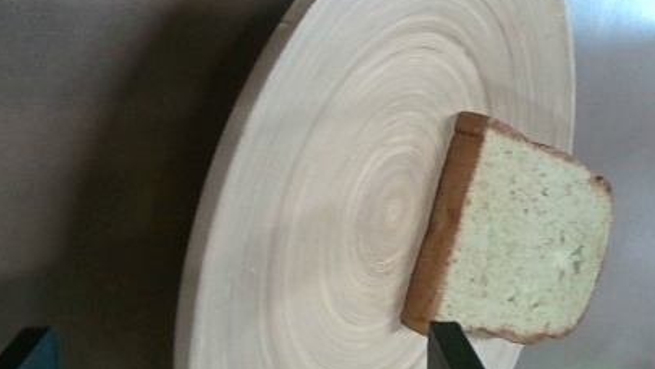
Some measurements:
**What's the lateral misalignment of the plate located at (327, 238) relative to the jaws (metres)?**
Right by 0.028 metres.

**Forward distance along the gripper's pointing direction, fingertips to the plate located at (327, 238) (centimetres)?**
Around 10.6 centimetres.

